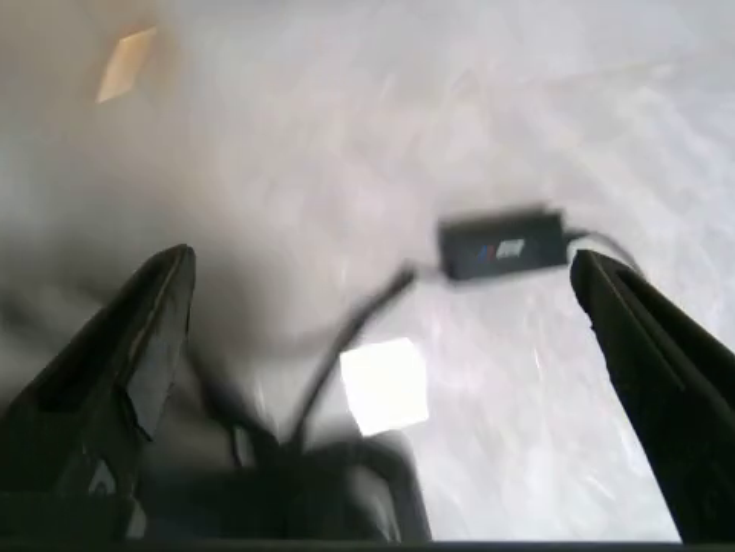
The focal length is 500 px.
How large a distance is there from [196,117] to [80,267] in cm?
28.9

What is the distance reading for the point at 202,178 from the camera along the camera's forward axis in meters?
0.77

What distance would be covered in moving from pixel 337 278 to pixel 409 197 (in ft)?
0.57

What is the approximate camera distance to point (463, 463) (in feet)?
2.65

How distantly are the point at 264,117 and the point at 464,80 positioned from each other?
0.34m

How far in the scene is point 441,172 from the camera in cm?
81.8

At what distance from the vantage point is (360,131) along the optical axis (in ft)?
2.65

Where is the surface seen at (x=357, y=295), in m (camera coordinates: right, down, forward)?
(-0.016, 0.030, 0.798)

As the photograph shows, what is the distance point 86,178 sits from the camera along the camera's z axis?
73.8cm

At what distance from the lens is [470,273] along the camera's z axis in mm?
789

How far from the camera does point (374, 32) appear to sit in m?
0.82

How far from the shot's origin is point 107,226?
0.74 metres

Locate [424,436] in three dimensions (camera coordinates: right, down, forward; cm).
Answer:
(9.1, 25.5, 80.2)

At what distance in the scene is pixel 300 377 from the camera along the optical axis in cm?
78.5

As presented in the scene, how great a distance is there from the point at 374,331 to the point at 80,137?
0.54 m

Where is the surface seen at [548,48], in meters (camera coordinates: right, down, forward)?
(0.304, -0.382, 0.846)

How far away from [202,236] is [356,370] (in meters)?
0.32

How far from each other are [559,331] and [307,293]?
0.41 m
